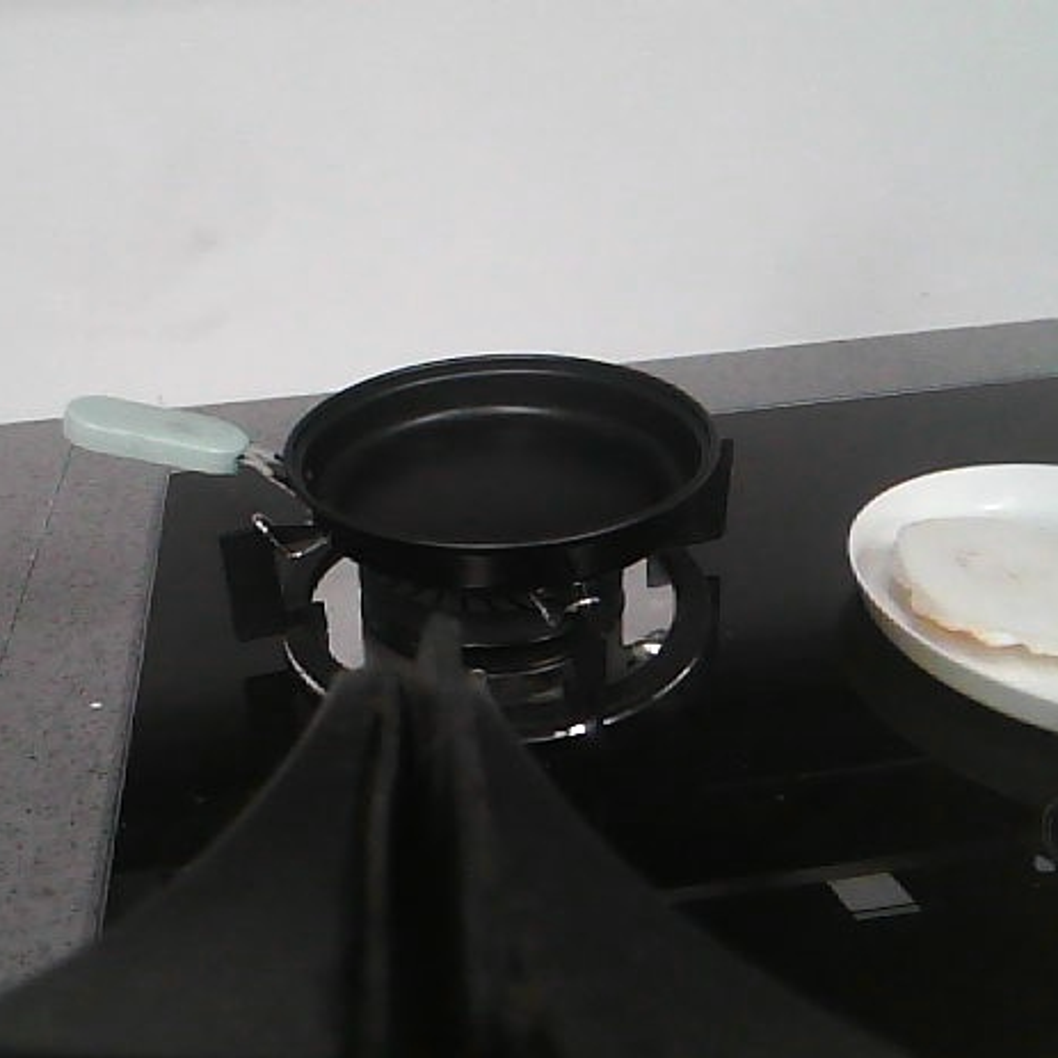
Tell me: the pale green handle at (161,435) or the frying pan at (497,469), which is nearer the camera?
the pale green handle
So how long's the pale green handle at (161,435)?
about 2.5 in
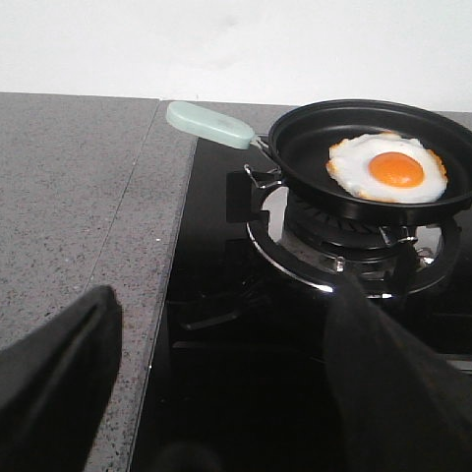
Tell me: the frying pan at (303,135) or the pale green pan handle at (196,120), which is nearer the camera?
the pale green pan handle
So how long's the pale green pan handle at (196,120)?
about 2.5 in
